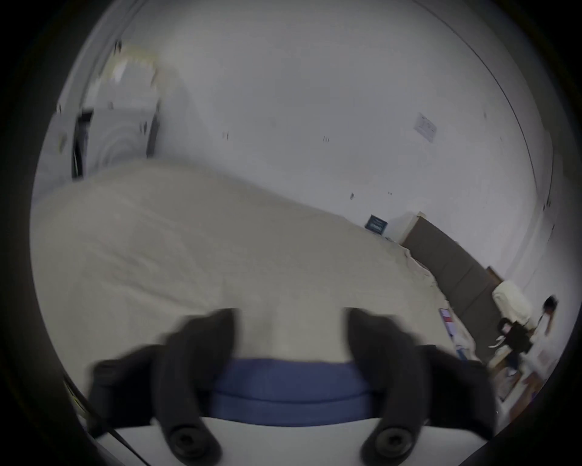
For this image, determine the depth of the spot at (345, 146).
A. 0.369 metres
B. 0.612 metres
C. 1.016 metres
C. 1.016 metres
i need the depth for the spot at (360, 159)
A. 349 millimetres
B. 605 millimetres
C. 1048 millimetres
C. 1048 millimetres
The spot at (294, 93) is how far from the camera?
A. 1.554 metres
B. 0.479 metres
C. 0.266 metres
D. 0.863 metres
D. 0.863 metres
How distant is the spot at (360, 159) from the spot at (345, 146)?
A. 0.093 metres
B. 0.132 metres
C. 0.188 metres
B. 0.132 metres
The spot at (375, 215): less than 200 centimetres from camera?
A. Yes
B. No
A. Yes
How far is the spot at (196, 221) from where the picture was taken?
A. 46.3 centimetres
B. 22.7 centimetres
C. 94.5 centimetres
A. 46.3 centimetres
